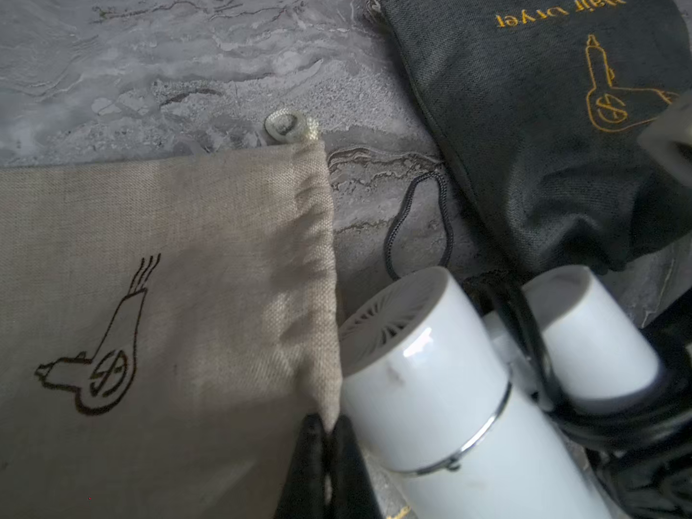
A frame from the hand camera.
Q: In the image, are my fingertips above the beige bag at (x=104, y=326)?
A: No.
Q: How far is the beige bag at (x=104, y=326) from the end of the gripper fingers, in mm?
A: Approximately 132 mm.
